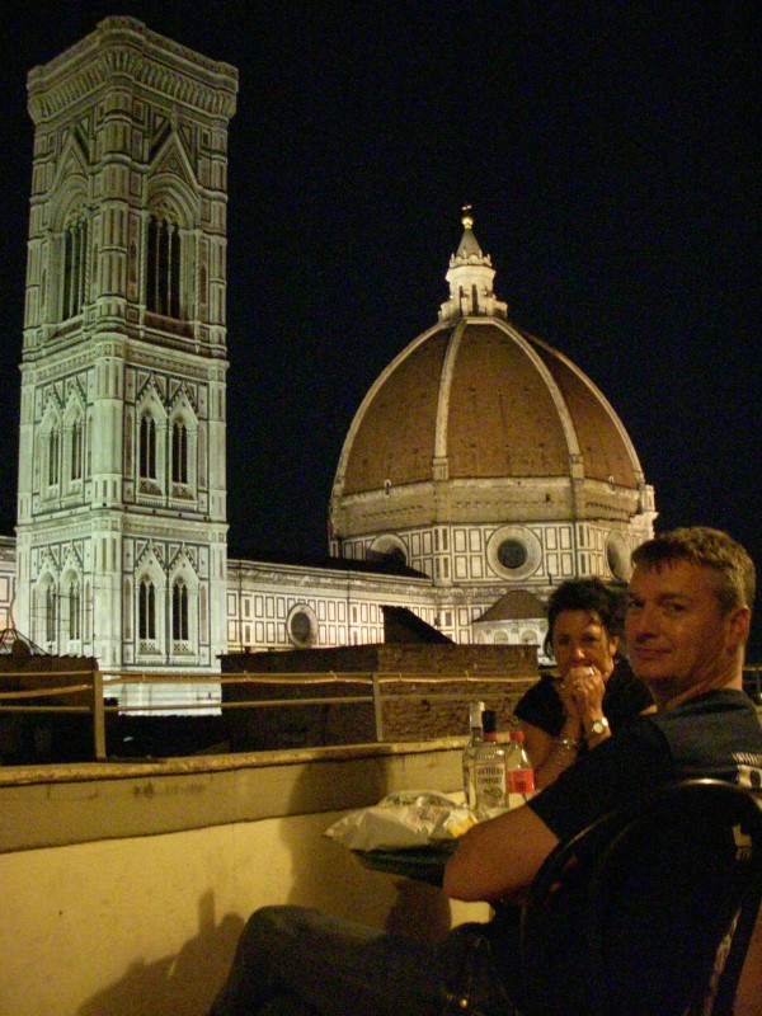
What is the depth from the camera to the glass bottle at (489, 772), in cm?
244.8
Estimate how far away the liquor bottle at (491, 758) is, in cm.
244.8
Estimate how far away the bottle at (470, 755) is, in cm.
253.7
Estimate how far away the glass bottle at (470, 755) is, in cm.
253.7
